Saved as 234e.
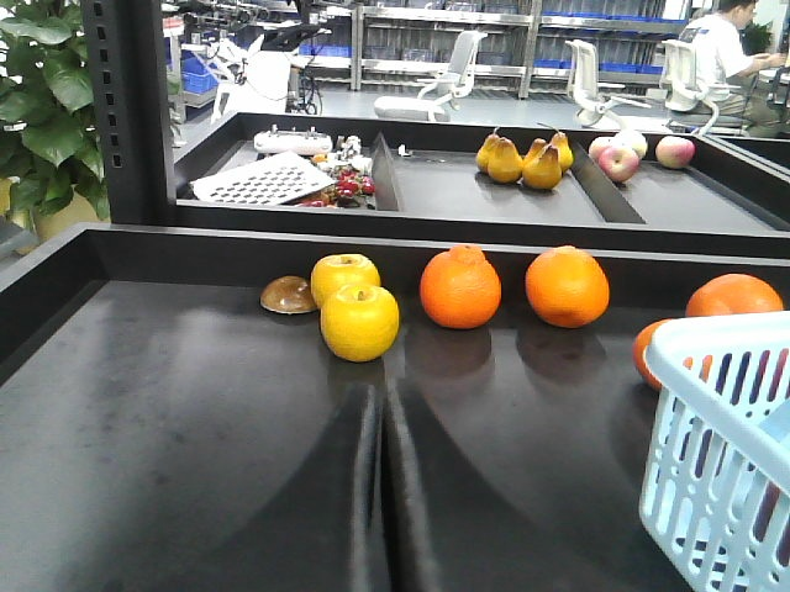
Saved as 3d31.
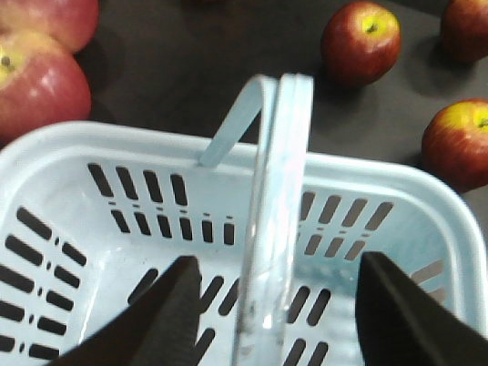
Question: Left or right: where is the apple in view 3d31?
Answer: right

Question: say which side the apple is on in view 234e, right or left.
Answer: right

